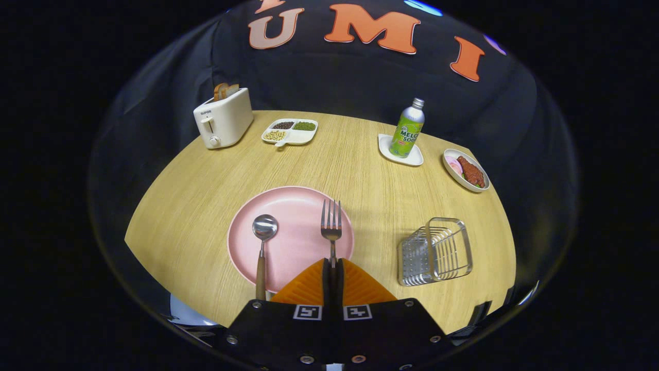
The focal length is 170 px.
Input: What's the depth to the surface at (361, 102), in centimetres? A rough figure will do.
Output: Estimated at 61 centimetres.
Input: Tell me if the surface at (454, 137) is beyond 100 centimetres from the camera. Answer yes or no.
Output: no
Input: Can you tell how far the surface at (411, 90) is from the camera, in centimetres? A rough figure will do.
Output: The camera is 51 centimetres from the surface at (411, 90).
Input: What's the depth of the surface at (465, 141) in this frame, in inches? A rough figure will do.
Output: Looks like 24 inches.
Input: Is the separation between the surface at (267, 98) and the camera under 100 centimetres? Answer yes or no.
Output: yes
